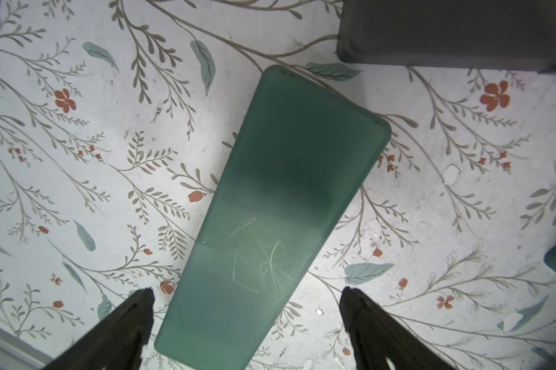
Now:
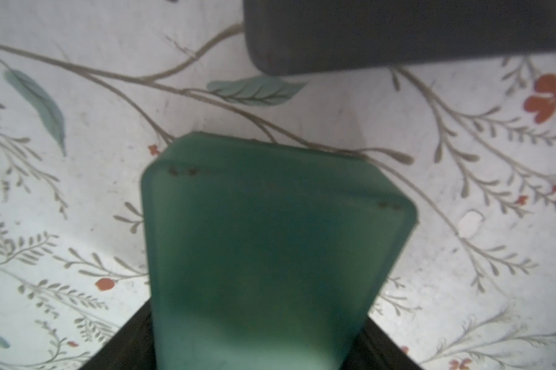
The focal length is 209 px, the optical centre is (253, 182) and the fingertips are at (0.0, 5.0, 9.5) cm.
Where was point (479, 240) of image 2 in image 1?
[457, 187]
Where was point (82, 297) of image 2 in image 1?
[174, 206]
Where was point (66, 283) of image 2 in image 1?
[167, 193]
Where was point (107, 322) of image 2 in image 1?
[184, 231]
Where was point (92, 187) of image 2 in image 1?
[215, 119]
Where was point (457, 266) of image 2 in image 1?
[443, 207]
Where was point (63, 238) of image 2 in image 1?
[180, 154]
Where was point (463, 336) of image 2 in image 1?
[447, 272]
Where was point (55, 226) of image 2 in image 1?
[179, 144]
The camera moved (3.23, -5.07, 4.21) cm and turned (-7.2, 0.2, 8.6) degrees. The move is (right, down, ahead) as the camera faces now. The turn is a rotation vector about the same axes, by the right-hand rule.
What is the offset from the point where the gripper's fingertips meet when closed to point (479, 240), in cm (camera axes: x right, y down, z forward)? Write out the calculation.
Match in image 1: (457, 187)
Lens distortion: small
Corrected for the turn = (457, 187) rotated by (7.2, -0.2, -8.6) degrees = (455, 130)
Shift in y = 130 - 240 = -110 px
Pixels from centre = 130 - 182 = -52 px
Depth = (focal length × move down - pixels from centre × move ahead) / shift = (209 × (-5.07) - (-52) × 4.21) / (-110) = (-1059.63 - (-218.92)) / (-110) = -840.71 / (-110) = 7.6 cm
Right of the camera ≈ 8.3 cm
Down from the camera ≈ 2.0 cm
From the fingertips = (right, down, depth) - fingertips = (8.3, 2.0, 7.6) - (0.0, 5.0, 9.5) = (8.3, -3.0, -1.9) cm
Would closing now pinch that exact spot? no
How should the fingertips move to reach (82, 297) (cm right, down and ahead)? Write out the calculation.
Match in image 1: (174, 206)
Lens distortion: small
Corrected for the turn = (174, 206) rotated by (7.2, -0.2, -8.6) degrees = (176, 191)
Shift in y = 191 - 297 = -106 px
Pixels from centre = 191 - 182 = 9 px
Depth = (focal length × move down - pixels from centre × move ahead) / shift = (209 × (-5.07) - 9 × 4.21) / (-106) = (-1059.63 - 37.89) / (-106) = -1097.52 / (-106) = 10.4 cm
Right of the camera ≈ -8.5 cm
Down from the camera ≈ 5.4 cm
From the fingertips = (right, down, depth) - fingertips = (-8.5, 5.4, 10.4) - (0.0, 5.0, 9.5) = (-8.5, 0.4, 0.9) cm
Would closing now pinch that exact spot? no
